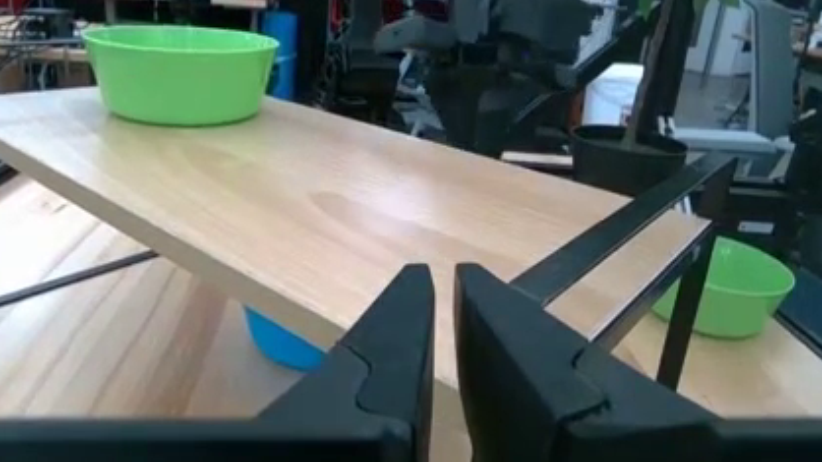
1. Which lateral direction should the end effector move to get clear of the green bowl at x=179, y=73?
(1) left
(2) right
2
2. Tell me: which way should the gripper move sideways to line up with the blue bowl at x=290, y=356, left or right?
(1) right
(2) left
2
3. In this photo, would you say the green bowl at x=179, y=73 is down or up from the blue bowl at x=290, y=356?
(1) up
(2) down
1
